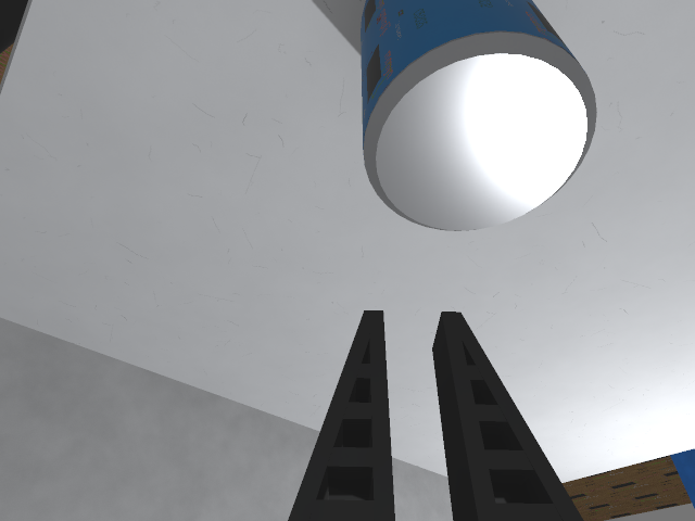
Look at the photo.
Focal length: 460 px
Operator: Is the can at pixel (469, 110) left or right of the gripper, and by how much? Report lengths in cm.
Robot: 2.1 cm right, roughly.
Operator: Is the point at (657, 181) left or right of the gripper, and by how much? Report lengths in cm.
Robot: 17.9 cm right, roughly.
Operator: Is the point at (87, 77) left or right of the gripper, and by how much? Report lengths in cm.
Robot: 15.5 cm left, roughly.
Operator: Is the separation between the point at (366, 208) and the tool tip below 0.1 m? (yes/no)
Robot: no
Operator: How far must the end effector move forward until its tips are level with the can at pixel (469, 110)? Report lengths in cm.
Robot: 6.6 cm more.
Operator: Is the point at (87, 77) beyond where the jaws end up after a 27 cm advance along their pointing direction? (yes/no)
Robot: no
